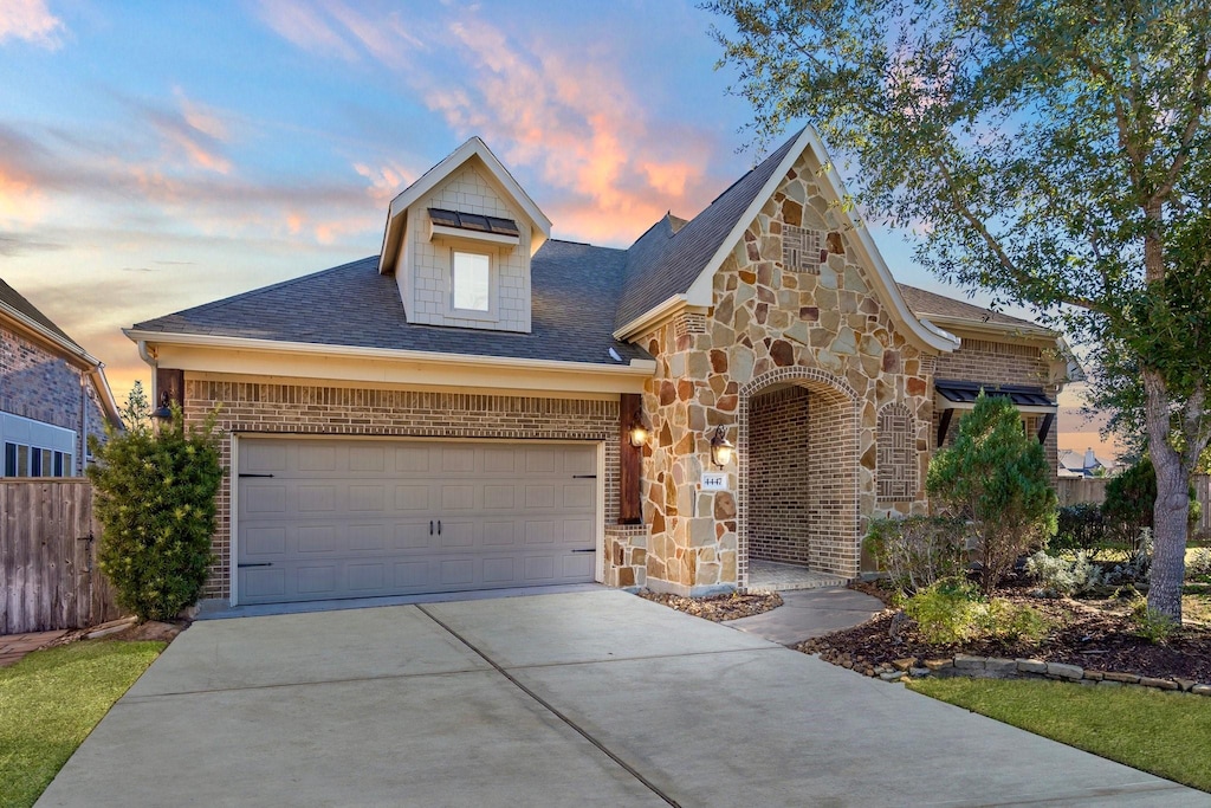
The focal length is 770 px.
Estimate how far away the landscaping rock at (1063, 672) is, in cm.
629.3
